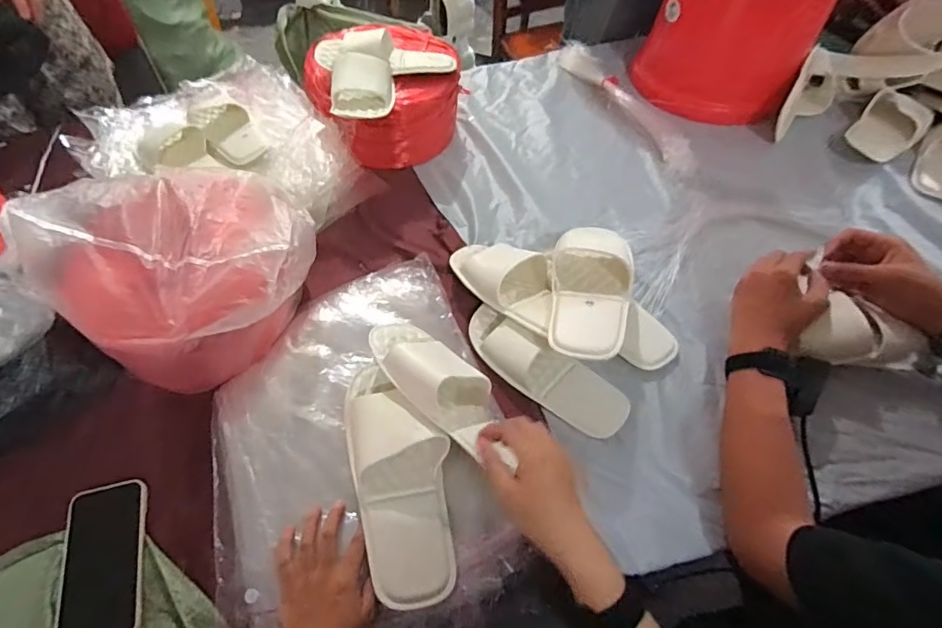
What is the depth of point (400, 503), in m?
0.495
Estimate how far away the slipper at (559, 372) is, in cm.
62.0
